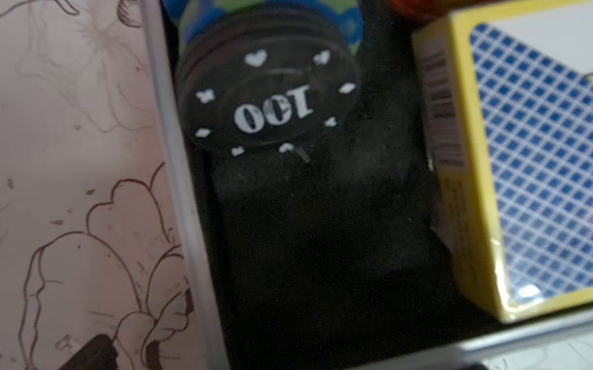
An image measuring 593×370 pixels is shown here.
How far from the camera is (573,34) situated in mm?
81

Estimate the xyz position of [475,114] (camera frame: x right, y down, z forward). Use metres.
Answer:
(0.038, -0.014, 0.080)

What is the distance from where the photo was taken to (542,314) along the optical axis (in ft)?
0.277

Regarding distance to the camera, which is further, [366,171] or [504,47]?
[366,171]

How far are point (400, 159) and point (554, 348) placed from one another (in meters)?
0.074

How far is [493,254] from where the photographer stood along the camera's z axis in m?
0.083

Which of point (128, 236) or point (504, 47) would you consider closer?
point (504, 47)

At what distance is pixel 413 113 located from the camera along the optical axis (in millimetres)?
101

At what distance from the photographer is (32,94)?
0.339 feet

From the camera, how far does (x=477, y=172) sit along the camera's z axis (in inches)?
3.20

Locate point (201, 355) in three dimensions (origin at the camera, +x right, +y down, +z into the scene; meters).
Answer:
(-0.027, 0.045, 0.109)

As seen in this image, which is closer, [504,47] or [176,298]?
[504,47]

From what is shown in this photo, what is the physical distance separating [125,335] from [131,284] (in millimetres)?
13

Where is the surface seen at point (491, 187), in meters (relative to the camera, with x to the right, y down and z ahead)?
(0.041, 0.000, 0.081)

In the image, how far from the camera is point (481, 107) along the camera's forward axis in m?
0.080

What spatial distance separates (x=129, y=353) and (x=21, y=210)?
0.049 metres

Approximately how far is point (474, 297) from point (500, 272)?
0.013 meters

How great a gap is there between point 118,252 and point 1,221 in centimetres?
3.4

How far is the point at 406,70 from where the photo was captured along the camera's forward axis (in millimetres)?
99

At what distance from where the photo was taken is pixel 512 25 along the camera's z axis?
0.080 m
